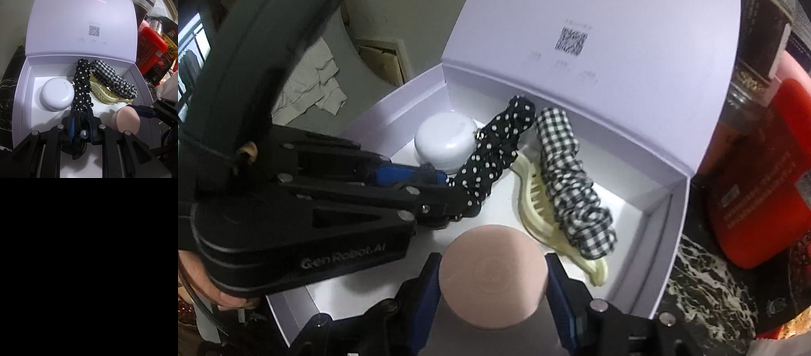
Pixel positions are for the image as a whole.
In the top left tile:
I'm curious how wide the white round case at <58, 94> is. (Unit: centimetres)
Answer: 4.9 cm
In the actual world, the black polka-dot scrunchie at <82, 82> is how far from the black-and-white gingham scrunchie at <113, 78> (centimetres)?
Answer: 5.0 cm
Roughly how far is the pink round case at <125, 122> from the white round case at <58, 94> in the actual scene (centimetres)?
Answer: 10.2 cm
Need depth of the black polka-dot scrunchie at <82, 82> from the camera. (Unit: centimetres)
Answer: 12.5 cm
